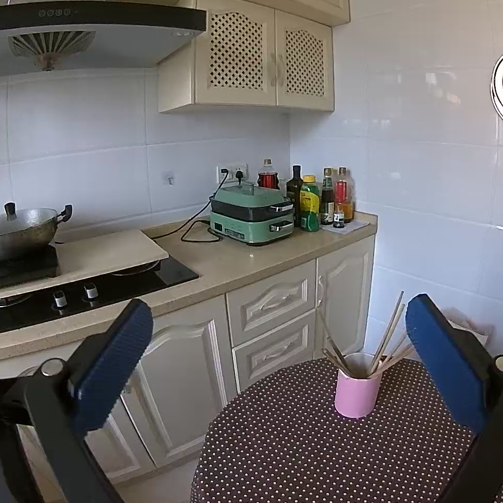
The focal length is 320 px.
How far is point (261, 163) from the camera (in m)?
1.657
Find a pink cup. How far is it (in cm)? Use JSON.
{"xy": [356, 396], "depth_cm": 48.3}
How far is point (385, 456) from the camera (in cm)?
39.5
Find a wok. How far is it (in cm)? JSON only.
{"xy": [13, 234], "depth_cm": 64.2}
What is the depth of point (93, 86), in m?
1.040
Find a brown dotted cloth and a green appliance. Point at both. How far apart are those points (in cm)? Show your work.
Brown dotted cloth: pixel (296, 482), depth ≈ 36.1 cm
Green appliance: pixel (255, 215), depth ≈ 115.9 cm
Difference across the image ≈ 41.7 cm
Depth difference = 115.9 − 36.1 = 79.8 cm
Distance = √(difference across the image² + depth difference²) = √(41.7² + 79.8²) = 90.0 cm
